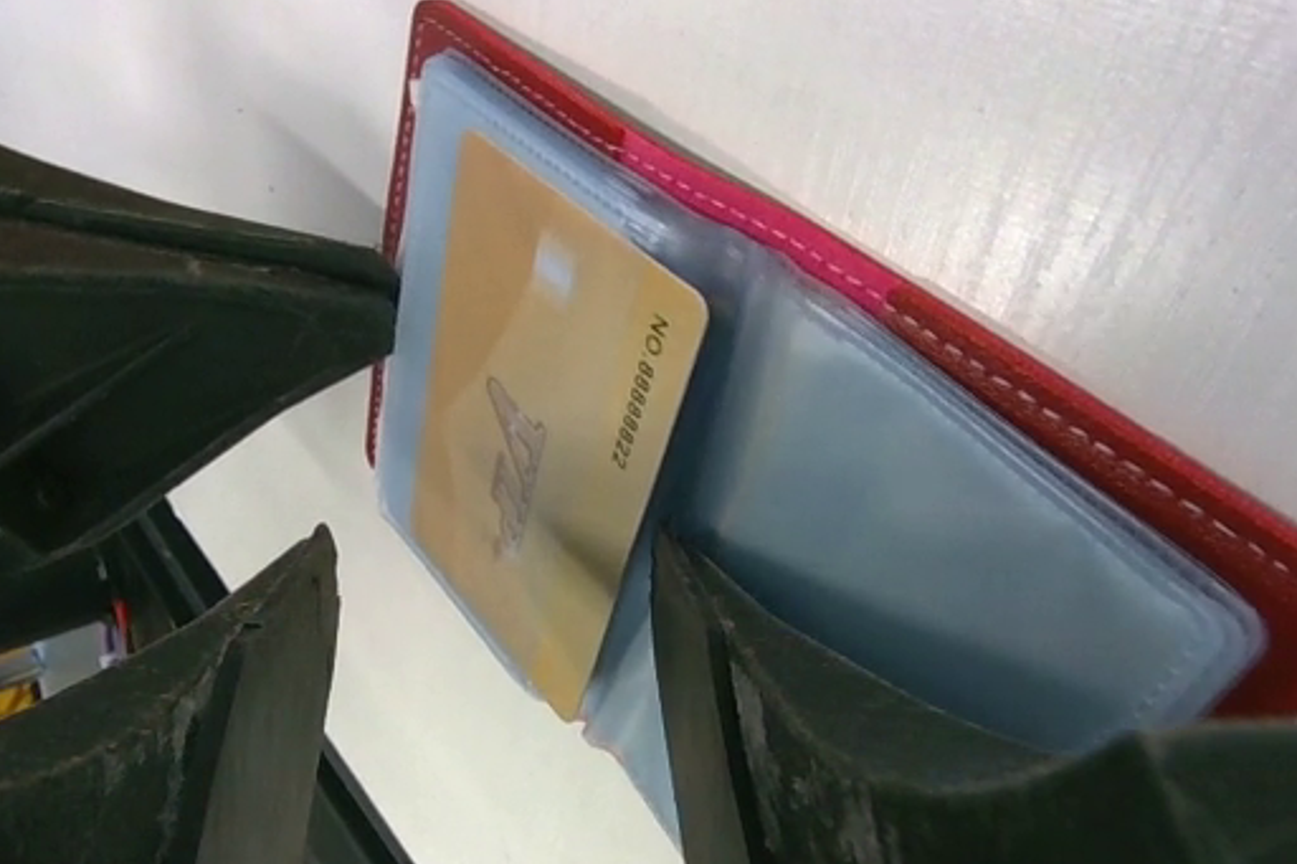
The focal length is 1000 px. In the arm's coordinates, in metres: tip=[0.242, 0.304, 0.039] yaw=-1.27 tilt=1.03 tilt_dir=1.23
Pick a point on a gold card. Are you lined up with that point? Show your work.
Gold card: at (568, 338)
Going straight down, the gripper lands at: (559, 539)
Offset right in the image ≈ 0.004 m
Offset up in the image ≈ 0.033 m
Image right, in the arm's axes = (cos(yaw), sin(yaw)) = (cos(-1.27), sin(-1.27)) = (0.296, -0.955)
Image up, in the arm's axes = (-sin(yaw), cos(yaw)) = (0.955, 0.296)
Move = offset right * image right + offset up * image up = 0.004 * (0.296, -0.955) + 0.033 * (0.955, 0.296) = (0.033, 0.006) m
Target = tip + move = (0.242, 0.304) + (0.033, 0.006) = (0.275, 0.310) m
Distance to move = sqrt(0.033^2 + 0.006^2) = 0.034 m
Lined up (within 0.02 m)? 0.034 >= 0.02, so no
